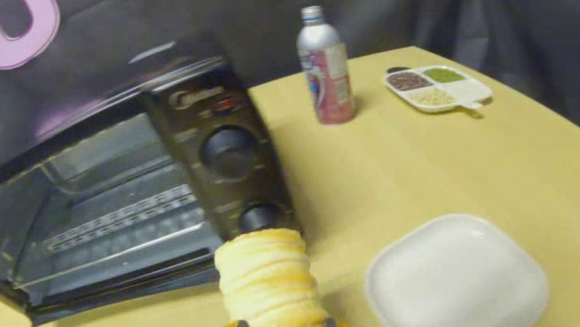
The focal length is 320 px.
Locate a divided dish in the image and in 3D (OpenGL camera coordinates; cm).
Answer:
(438,88), at (23.5, 14.4, -46.4)

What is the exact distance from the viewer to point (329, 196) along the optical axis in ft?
1.133

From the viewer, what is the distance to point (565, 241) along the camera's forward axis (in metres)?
0.218

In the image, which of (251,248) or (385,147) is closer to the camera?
(251,248)

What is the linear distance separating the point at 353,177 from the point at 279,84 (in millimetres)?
356

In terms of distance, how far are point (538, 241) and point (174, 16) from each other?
28.85 inches

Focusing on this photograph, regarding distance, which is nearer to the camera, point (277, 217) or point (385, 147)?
point (277, 217)

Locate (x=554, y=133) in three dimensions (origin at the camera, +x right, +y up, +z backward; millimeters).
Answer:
(373, 66, -341)

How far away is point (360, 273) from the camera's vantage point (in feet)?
0.846

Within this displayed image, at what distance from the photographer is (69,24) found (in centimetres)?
50.4

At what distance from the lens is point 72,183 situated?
0.398 metres

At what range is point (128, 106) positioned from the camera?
0.588 ft

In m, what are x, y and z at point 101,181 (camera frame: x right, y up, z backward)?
(-0.274, -0.021, -0.409)

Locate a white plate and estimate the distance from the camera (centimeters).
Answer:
(457, 295), 21.2 centimeters

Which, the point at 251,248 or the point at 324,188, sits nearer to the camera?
the point at 251,248

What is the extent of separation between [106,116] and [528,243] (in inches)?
14.34

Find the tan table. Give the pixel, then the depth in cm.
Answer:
[402,171], 35.1 cm

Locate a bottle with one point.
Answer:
(326, 70)

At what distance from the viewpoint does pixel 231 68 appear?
0.182m

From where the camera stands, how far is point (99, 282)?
0.844 feet
